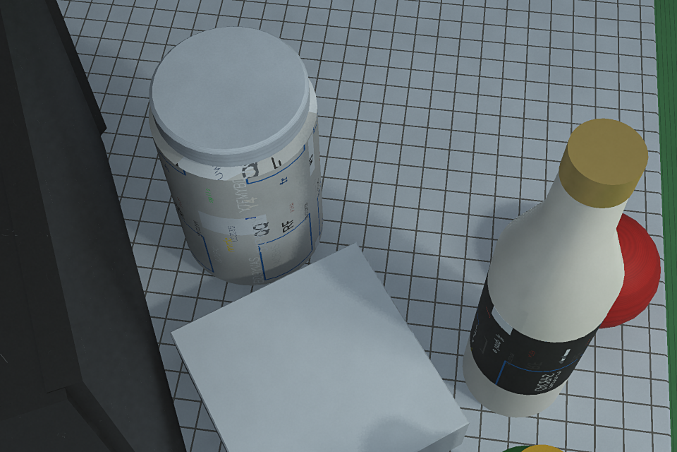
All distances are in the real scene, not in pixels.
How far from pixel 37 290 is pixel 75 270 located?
0.123 ft

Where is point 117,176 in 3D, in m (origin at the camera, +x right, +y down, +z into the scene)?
(-0.148, -0.033, 0.618)

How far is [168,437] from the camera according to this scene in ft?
1.448

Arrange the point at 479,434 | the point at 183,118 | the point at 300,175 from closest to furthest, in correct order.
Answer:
the point at 183,118
the point at 300,175
the point at 479,434

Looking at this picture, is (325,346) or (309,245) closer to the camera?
(325,346)

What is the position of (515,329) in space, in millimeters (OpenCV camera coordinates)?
(84, 49, 437)

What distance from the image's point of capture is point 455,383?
545 mm

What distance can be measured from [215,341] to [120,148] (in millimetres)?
182

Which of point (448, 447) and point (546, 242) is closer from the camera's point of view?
point (546, 242)

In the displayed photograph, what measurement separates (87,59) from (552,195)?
411 mm

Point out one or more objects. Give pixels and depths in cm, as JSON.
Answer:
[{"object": "bottle", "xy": [554, 275], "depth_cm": 39.7}]

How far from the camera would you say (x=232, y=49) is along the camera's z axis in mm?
479

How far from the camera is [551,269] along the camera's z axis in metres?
0.396

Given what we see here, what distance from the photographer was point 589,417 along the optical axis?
0.534 meters

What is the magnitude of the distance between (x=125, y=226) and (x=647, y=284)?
0.322 metres

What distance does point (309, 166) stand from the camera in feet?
1.629

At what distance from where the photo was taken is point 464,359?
540mm

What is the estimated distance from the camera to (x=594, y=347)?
0.554 m
